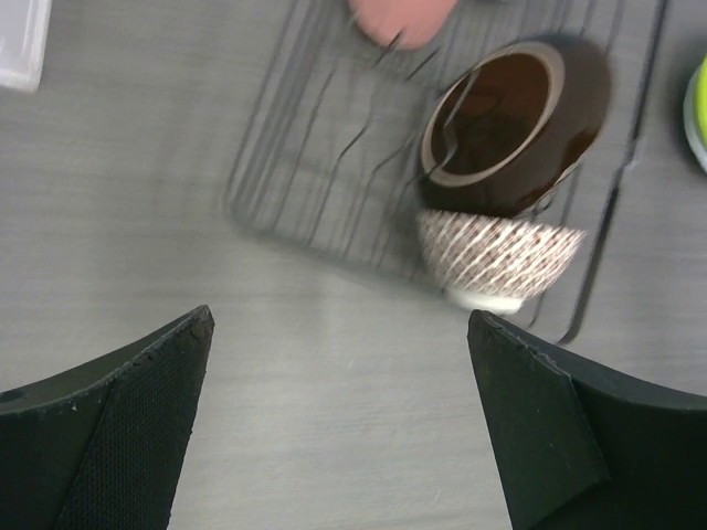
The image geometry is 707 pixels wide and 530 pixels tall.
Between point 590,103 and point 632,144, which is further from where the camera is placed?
point 632,144

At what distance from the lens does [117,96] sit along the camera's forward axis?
1.069 feet

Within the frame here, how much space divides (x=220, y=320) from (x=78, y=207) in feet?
0.434

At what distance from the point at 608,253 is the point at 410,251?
22.0cm

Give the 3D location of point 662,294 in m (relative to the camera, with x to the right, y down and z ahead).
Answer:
(0.330, 0.029, 0.461)

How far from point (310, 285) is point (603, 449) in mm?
296

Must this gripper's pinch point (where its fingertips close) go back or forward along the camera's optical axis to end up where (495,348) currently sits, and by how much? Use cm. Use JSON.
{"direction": "back", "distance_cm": 2.4}

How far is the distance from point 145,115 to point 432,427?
350 millimetres

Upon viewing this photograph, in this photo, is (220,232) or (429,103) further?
(429,103)

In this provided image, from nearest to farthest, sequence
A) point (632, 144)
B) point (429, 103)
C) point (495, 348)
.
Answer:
point (495, 348)
point (429, 103)
point (632, 144)

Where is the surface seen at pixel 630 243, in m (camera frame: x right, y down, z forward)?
(0.290, -0.025, 0.452)

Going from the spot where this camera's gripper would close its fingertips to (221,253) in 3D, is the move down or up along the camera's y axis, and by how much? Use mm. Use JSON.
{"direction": "up", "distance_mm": 29}

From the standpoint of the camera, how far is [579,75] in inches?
10.59

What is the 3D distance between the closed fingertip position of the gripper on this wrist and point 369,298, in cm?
22.4

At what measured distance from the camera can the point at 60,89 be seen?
0.316 metres

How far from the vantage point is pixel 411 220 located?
386 mm

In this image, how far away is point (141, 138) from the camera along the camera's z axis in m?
0.329

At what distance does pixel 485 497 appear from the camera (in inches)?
15.52

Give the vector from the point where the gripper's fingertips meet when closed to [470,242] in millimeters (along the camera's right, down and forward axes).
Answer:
(76, -34, 124)

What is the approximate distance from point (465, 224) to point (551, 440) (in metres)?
0.193

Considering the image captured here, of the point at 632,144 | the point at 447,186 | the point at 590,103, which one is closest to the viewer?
the point at 590,103

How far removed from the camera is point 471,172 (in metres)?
0.301

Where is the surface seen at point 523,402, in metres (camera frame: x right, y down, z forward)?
(0.042, 0.033, 0.107)

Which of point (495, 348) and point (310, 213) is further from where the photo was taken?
point (310, 213)

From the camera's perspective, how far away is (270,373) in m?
0.347

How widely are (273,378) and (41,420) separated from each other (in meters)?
0.290

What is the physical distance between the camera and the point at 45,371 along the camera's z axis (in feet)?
1.001
